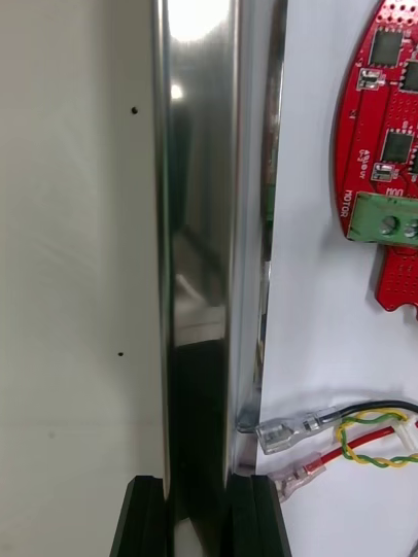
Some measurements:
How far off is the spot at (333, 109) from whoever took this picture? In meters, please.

About 0.100 m

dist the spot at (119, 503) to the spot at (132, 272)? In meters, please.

About 0.082 m

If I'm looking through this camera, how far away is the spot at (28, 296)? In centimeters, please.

About 11.0 cm

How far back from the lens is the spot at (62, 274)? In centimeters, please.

About 10.7 cm

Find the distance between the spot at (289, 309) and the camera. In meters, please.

About 0.116 m

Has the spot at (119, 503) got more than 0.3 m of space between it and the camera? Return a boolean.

False

